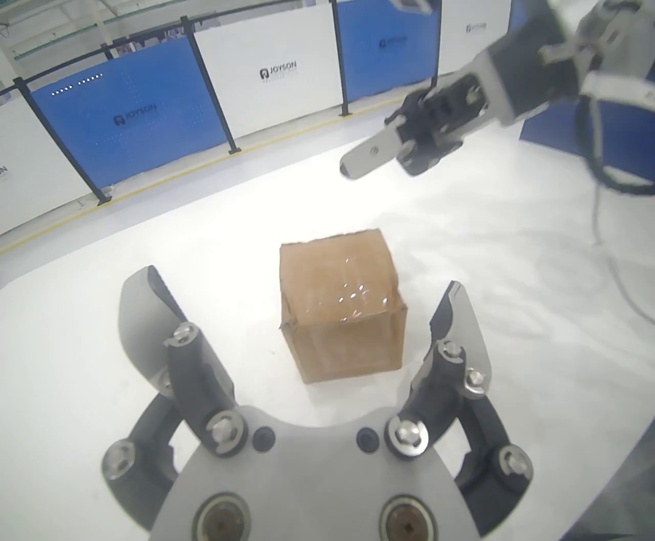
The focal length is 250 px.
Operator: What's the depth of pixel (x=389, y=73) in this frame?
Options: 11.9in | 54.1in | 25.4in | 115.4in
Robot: 115.4in
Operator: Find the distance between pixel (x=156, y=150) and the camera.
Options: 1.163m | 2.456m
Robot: 2.456m
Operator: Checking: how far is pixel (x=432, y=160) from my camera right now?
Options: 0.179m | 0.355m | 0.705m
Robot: 0.179m
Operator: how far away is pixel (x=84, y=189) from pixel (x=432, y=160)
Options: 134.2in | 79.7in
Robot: 134.2in
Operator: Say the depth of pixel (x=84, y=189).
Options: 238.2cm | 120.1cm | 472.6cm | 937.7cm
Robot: 238.2cm
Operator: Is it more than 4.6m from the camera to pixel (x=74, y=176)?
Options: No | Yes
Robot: No
